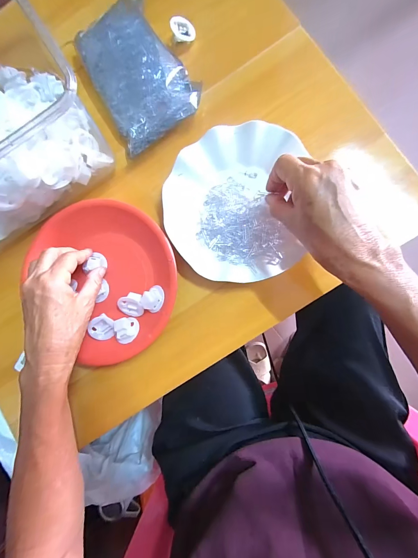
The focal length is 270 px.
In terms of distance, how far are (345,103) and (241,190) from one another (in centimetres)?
16.8

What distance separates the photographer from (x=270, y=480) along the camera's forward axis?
30.1cm

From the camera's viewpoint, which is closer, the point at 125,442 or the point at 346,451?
the point at 346,451

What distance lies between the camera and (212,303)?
338mm

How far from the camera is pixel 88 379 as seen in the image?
0.348 meters

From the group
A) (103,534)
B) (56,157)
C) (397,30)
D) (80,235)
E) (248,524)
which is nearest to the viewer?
(248,524)

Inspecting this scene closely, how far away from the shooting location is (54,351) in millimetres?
257

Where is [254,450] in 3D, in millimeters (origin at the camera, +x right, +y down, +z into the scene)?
(60, 224, 353)

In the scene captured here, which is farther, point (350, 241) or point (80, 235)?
point (80, 235)

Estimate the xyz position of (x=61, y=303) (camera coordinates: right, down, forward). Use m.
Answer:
(-0.146, 0.025, 0.269)

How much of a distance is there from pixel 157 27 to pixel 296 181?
300 millimetres

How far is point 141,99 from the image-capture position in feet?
1.105

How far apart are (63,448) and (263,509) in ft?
0.677

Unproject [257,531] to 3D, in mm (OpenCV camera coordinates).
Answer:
(43, 220, 236)

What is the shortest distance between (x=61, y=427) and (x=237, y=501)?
193 millimetres

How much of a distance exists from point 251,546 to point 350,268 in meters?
0.246

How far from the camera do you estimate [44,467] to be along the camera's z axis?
0.257m

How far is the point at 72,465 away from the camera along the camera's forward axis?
0.287 metres

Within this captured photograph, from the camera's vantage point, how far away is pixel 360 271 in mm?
223

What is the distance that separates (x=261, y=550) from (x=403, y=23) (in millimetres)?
1630

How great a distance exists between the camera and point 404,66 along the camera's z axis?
3.621 ft

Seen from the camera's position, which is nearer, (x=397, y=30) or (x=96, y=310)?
(x=96, y=310)

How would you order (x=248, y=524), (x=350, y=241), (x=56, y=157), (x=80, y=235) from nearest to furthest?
(x=350, y=241) → (x=248, y=524) → (x=56, y=157) → (x=80, y=235)
